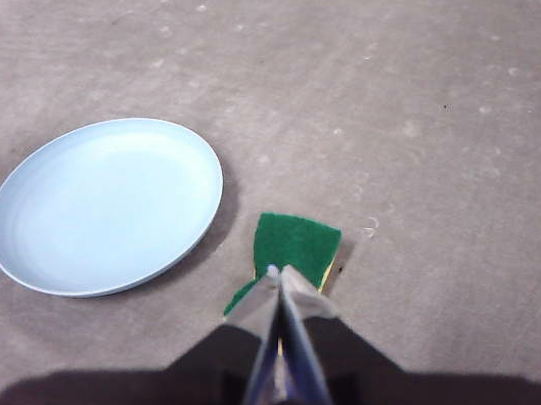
Input: How far apart, point to point, are pixel (x=119, y=227) and pixel (x=109, y=1), in centimeters? Return JSON.
Output: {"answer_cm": 44}
Input: I want to know how far pixel (x=79, y=341) is from pixel (x=233, y=362). Give it in centimeters. Return JSON.
Output: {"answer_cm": 31}
Input: From this vantage point, how far off is pixel (x=233, y=362), in centimeters? Return JSON.
Output: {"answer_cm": 8}
Input: How far does pixel (x=241, y=236) lie from the point of view of this shot, in centimeters? Return JSON.
Output: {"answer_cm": 40}
Input: Say how far pixel (x=431, y=193) is from pixel (x=367, y=201). Give it in centimeters. Return JSON.
Output: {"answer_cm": 6}
Input: Estimate depth: pixel (x=431, y=193). Give it in centimeters. Return JSON.
Output: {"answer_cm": 42}
Input: Which is at less depth: pixel (x=119, y=227) or pixel (x=109, y=1)? Return JSON.
Output: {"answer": "pixel (x=119, y=227)"}
